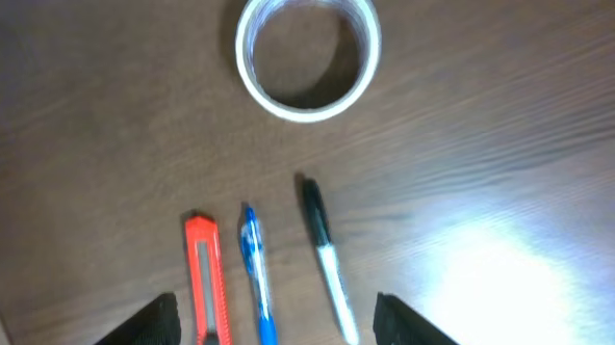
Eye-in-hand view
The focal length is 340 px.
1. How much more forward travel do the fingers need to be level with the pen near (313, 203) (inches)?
Roughly 5.9 inches
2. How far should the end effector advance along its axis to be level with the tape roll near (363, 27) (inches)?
Roughly 6.6 inches
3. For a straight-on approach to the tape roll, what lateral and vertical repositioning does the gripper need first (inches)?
Right: 2.1 inches; up: 2.9 inches
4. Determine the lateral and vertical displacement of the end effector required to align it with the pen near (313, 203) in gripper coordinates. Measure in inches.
Right: 1.0 inches; down: 1.7 inches
